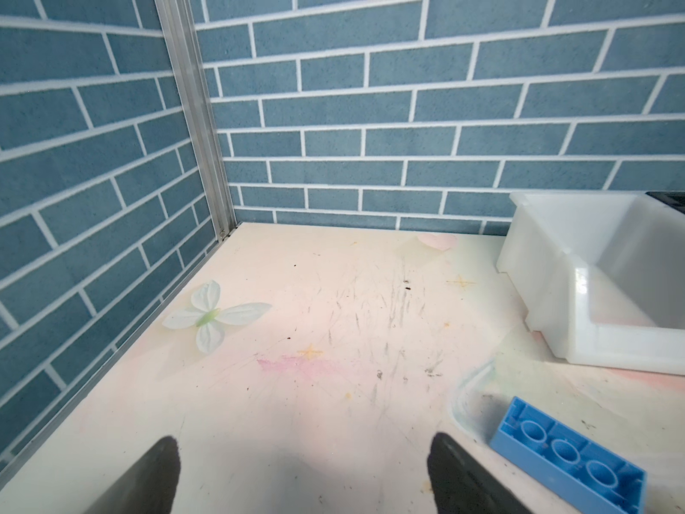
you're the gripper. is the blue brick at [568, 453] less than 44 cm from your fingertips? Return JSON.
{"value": true}
